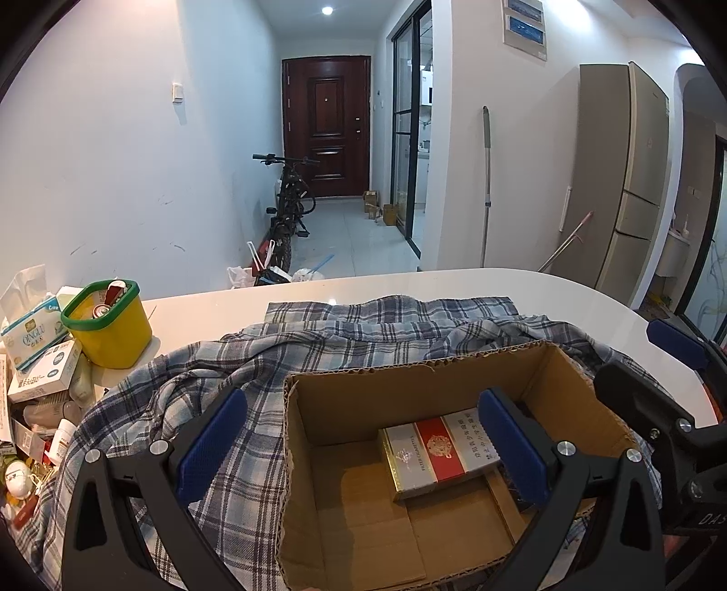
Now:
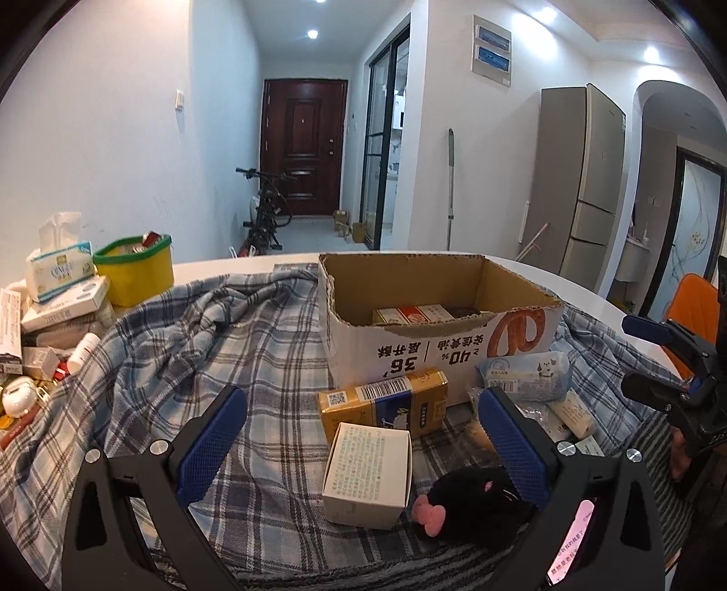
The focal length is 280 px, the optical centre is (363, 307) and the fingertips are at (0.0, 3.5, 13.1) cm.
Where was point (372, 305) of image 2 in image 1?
[377, 423]
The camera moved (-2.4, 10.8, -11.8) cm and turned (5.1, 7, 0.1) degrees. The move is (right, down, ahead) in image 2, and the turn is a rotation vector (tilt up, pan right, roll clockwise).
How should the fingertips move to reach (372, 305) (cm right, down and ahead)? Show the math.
Match in image 1: (377, 423)
Lens distortion: small
Without the rotation = (377, 423) rotated by (-5.1, -7, -0.1) degrees = (343, 454)
Disparity in y = 454 - 305 = 149 px
Pixels from centre = 454 - 307 = 147 px
Depth = (focal length * move down - pixels from centre * move ahead) / disparity = (280 * 10.8 - 147 * (-11.8)) / 149 = (3024 - (-1734.6)) / 149 = 4758.6 / 149 = 31.9 cm
Right of the camera = (x - centre x) * depth / focal length = (372 - 363) * 31.9 / 280 = 1.0 cm
Down from the camera = (y - centre y) * depth / focal length = (305 - 307) * 31.9 / 280 = -0.2 cm
Offset = (right, down, depth) - fingertips = (1.0, -0.2, 31.9) - (0.0, 3.5, 13.1) = (1.0, -3.7, 18.8) cm
If I closed now, would that point be between the fingertips? no
